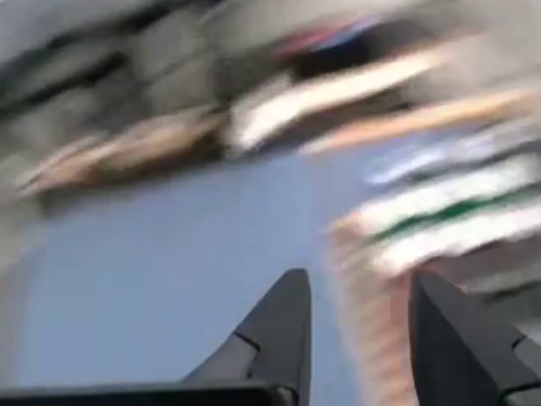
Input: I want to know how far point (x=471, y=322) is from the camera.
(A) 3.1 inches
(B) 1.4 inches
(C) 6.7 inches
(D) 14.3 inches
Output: A
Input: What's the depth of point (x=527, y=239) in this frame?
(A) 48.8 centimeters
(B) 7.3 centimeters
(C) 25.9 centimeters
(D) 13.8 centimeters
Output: A
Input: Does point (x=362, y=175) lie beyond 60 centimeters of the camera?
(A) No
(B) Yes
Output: B
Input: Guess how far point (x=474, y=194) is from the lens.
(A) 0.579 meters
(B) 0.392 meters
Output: A
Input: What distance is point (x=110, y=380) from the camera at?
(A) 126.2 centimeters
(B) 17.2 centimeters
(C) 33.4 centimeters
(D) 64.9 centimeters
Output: D
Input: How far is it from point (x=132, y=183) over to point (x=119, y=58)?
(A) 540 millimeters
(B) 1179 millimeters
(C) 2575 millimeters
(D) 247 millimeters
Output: A
